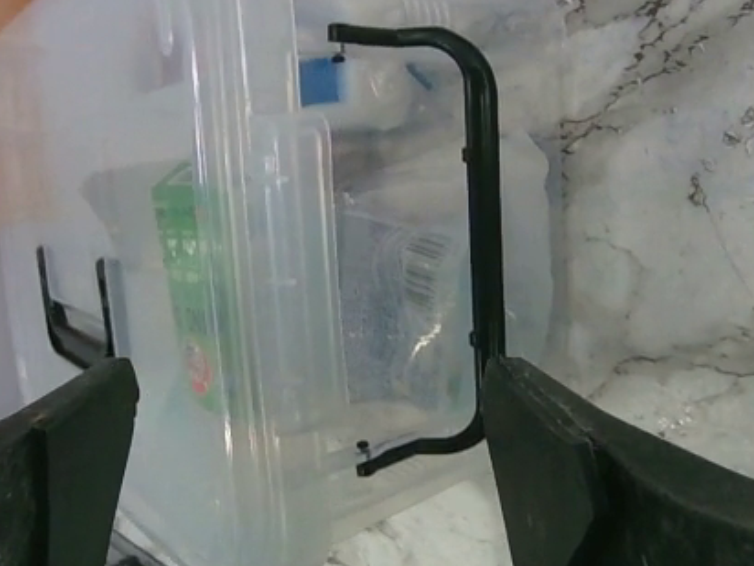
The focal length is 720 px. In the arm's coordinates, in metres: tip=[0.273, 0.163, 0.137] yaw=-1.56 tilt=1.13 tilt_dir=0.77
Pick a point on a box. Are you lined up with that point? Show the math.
Box: pixel (249, 206)
Spot straight below the gripper: (507, 329)
Error right in the picture ≈ -0.020 m
Error up in the picture ≈ 0.032 m
Picture right, in the arm's axes = (cos(yaw), sin(yaw)) = (cos(-1.56), sin(-1.56)) = (0.011, -1.000)
Picture up, in the arm's axes = (-sin(yaw), cos(yaw)) = (1.000, 0.011)
Move = error right × picture right + error up × picture up = -0.020 × (0.011, -1.000) + 0.032 × (1.000, 0.011) = (0.032, 0.020) m
Goal = tip + move = (0.273, 0.163) + (0.032, 0.020) = (0.305, 0.183) m
Distance to move = √(0.032² + 0.020²) = 0.038 m
Lined up (within 0.02 m)? 0.038 ≥ 0.02, so no
